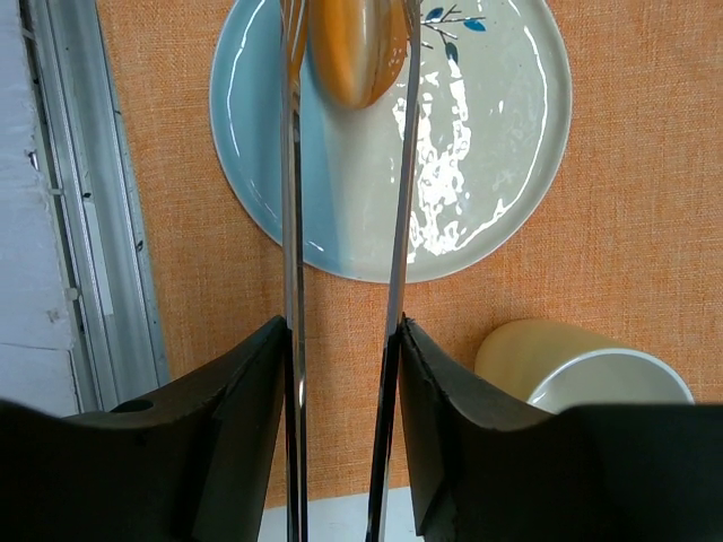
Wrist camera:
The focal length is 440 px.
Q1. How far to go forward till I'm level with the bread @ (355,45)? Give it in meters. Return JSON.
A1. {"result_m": 0.14}

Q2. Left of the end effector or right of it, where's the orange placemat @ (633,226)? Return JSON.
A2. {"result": "right"}

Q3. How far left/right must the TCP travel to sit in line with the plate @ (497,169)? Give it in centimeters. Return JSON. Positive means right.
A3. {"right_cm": 9}

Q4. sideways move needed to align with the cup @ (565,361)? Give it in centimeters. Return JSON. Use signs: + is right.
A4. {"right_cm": 9}

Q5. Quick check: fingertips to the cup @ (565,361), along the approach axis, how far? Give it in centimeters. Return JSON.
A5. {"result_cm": 1}

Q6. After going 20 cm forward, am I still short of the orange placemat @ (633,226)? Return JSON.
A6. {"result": false}

